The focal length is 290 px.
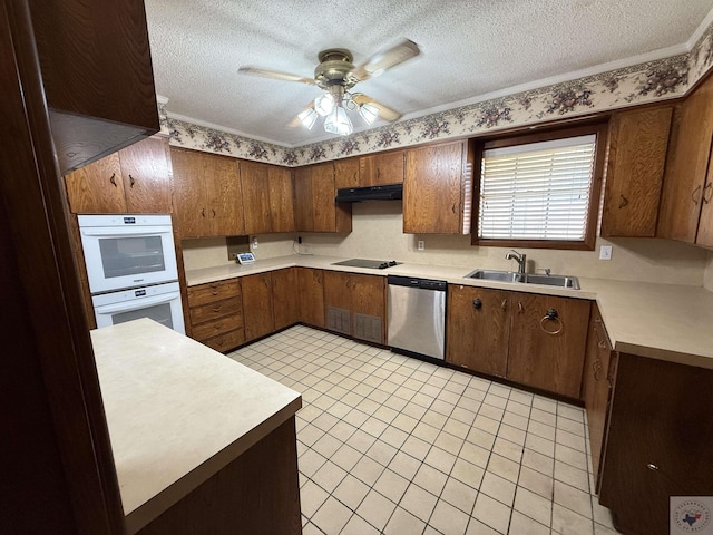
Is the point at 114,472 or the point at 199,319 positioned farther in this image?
the point at 199,319

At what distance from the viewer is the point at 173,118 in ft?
9.23

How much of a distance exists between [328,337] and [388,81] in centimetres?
273

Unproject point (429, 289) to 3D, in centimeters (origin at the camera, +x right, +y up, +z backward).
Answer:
(69, -21, -273)

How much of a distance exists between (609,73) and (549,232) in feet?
3.97

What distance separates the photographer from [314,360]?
117 inches

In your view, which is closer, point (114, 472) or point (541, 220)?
point (114, 472)

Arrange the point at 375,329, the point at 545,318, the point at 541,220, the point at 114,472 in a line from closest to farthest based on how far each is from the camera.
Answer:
the point at 114,472 → the point at 545,318 → the point at 541,220 → the point at 375,329

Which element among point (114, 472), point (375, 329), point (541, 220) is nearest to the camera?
point (114, 472)

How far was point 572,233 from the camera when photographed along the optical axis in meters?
2.53

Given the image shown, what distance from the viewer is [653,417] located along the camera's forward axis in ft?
4.04

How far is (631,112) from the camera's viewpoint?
2.01m

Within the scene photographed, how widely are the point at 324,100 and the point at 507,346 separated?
7.61ft

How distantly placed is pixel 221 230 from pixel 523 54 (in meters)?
3.12

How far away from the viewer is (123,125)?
50cm

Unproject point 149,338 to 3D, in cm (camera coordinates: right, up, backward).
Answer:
(-93, -32, -129)

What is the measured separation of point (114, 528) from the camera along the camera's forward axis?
1.38 feet

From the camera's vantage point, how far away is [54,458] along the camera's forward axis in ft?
1.19

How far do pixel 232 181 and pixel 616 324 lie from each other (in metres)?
3.56

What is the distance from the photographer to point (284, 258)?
4289mm

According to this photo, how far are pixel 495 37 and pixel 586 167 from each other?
1426mm

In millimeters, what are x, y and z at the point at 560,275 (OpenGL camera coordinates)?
(1791, -73, -2518)

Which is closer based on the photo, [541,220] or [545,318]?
[545,318]
